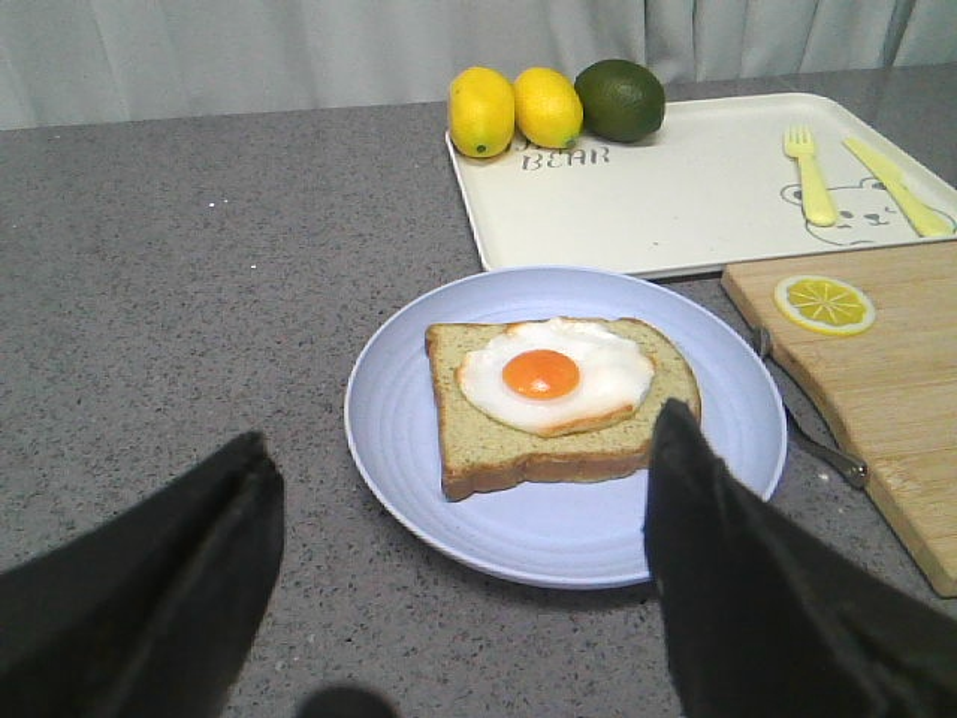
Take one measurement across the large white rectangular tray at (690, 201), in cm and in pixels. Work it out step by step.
True size ≈ 37.7 cm
Edge pixels: (469, 219), (909, 155)
Size in pixels = √((909 − 469)² + (219 − 155)²) = 445 px
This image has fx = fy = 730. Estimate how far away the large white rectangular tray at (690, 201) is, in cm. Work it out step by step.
Distance = focal length × true size / size in pixels = 730 × 37.7 / 445 = 61.8 cm
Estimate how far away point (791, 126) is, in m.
0.688
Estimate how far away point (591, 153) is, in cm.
65.9
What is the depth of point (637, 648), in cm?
31.0
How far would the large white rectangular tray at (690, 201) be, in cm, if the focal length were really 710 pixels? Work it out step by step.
Distance = focal length × true size / size in pixels = 710 × 37.7 / 445 = 60.2 cm
